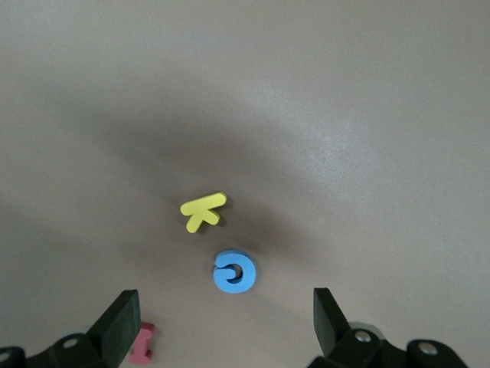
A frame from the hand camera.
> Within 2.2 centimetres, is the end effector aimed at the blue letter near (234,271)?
Yes
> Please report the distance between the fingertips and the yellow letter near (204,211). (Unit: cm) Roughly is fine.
About 6 centimetres
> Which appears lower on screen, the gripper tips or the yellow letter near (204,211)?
The gripper tips
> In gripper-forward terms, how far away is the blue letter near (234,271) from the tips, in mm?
About 52 millimetres
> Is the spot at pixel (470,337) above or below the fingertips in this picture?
Below
